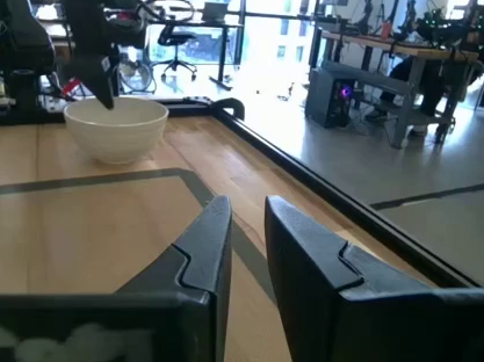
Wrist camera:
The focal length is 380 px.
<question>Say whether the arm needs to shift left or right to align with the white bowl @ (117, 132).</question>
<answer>left</answer>
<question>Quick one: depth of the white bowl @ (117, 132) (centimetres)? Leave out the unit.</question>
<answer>50.9</answer>
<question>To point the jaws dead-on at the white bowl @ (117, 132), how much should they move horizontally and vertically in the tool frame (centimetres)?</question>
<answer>14.9 to the left, then 10.1 down</answer>
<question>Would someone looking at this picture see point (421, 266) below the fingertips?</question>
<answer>yes</answer>
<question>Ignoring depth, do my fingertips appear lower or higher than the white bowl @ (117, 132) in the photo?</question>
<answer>lower</answer>
